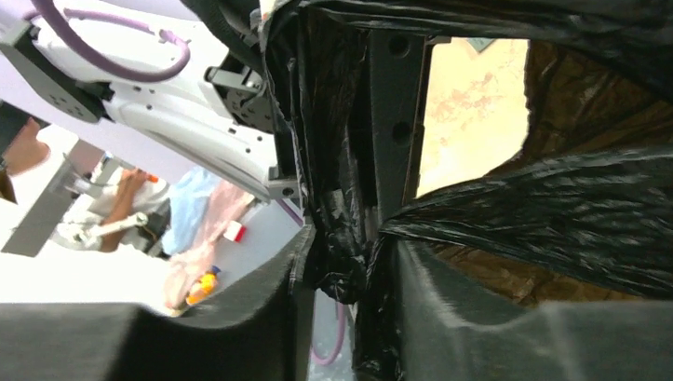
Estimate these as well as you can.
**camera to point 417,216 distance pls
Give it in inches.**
Around 5.0in

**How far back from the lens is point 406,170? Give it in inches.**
Around 6.1in

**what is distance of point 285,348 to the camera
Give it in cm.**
Around 7.0cm

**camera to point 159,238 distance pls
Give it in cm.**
Around 159.6cm

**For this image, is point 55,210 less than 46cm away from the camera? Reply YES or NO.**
NO

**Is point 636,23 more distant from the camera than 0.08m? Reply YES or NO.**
YES

